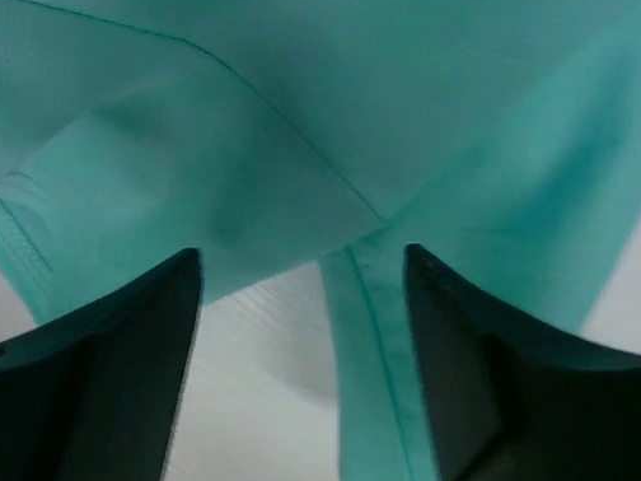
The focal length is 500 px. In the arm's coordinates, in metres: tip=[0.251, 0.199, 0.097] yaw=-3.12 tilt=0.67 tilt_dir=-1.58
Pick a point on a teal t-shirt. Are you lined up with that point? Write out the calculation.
Teal t-shirt: pixel (274, 76)
Going straight down, the gripper lands at: (303, 245)
Gap right in the image ≈ -0.007 m
Gap up in the image ≈ 0.052 m
Image right, in the arm's axes = (cos(yaw), sin(yaw)) = (cos(-3.12), sin(-3.12)) = (-1.000, -0.022)
Image up, in the arm's axes = (-sin(yaw), cos(yaw)) = (0.022, -1.000)
Move = gap right × image right + gap up × image up = -0.007 × (-1.000, -0.022) + 0.052 × (0.022, -1.000) = (0.008, -0.052) m
Goal = tip + move = (0.251, 0.199) + (0.008, -0.052) = (0.259, 0.147) m
Length of the move = √(0.008² + (-0.052)²) = 0.053 m
Lined up (within 0.02 m)? 0.053 ≥ 0.02, so no
